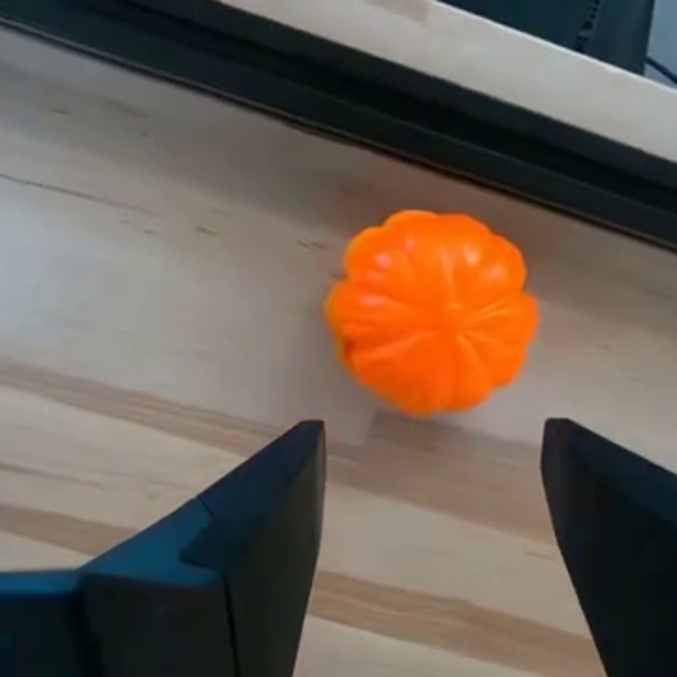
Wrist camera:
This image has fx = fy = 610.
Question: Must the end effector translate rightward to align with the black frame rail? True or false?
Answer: True.

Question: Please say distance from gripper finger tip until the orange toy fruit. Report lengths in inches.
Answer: 1.7 in.

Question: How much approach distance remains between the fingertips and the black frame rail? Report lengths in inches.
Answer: 3.3 in.

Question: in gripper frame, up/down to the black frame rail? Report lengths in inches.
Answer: 1.9 in up.

